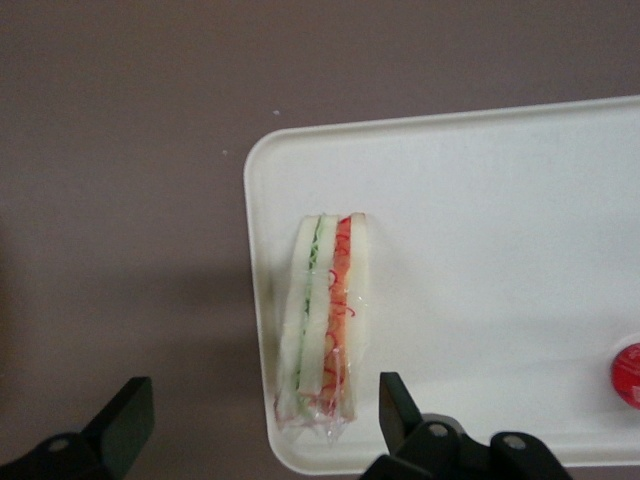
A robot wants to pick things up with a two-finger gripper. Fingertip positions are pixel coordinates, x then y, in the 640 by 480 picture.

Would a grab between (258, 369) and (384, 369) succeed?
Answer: Yes

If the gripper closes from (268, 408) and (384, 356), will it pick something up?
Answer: Yes

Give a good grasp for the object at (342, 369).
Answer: [[258, 360], [386, 351]]

